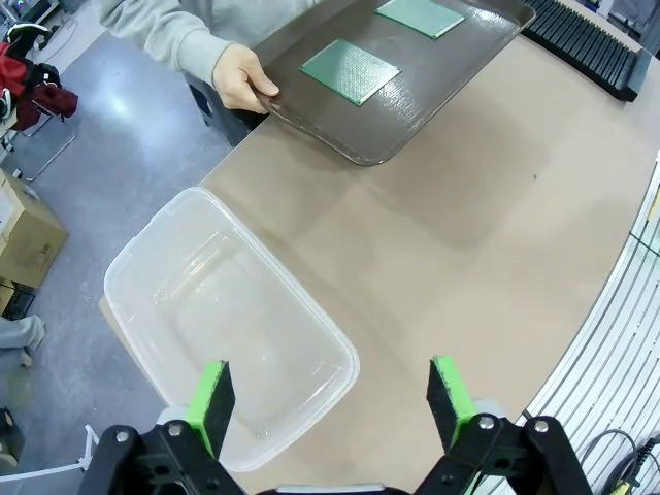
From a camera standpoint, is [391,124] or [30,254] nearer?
[391,124]

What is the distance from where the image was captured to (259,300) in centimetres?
51.0

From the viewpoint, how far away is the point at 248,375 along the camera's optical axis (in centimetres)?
48.1

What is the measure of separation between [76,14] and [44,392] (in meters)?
3.425

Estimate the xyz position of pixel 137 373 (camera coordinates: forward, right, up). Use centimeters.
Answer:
(138.2, -82.6, -52.4)

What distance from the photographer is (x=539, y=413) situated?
1.705 ft

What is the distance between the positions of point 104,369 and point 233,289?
133.9 centimetres

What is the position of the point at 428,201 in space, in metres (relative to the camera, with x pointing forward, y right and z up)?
(0.519, 0.140, 0.071)

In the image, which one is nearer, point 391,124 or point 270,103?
point 391,124

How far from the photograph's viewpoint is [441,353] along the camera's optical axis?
457 mm

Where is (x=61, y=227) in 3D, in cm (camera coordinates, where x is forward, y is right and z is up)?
(160.7, -143.2, 12.6)

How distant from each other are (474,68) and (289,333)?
1.390 feet

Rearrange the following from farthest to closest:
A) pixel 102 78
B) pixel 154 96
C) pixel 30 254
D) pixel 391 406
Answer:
pixel 102 78
pixel 154 96
pixel 30 254
pixel 391 406

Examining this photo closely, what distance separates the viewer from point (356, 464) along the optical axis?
42.8 centimetres

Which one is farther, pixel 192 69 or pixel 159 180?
pixel 159 180

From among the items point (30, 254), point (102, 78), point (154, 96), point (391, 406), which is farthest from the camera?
point (102, 78)

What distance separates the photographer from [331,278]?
50.6cm

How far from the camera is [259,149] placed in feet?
1.920

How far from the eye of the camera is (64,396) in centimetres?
138.6

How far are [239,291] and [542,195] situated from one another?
473 millimetres

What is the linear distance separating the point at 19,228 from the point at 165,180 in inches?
31.55

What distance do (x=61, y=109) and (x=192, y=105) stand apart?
907 millimetres

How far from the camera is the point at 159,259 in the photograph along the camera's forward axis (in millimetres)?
510
